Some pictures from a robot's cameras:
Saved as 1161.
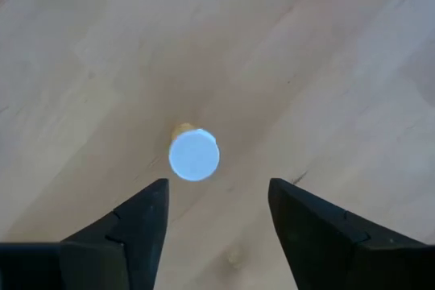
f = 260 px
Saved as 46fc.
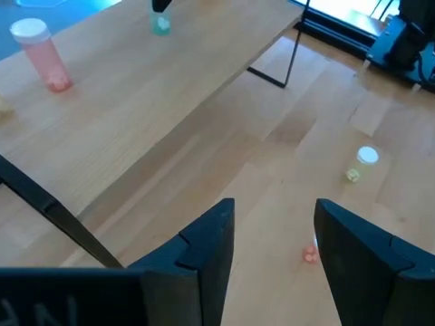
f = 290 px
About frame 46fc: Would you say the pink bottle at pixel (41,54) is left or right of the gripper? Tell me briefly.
Left, that's it.
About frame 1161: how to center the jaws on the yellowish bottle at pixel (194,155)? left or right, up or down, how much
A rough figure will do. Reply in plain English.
Needs 0.01 m left and 0.00 m up to point at the yellowish bottle at pixel (194,155).
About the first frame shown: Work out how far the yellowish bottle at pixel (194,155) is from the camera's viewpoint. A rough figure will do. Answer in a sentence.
I'd estimate 0.14 m.
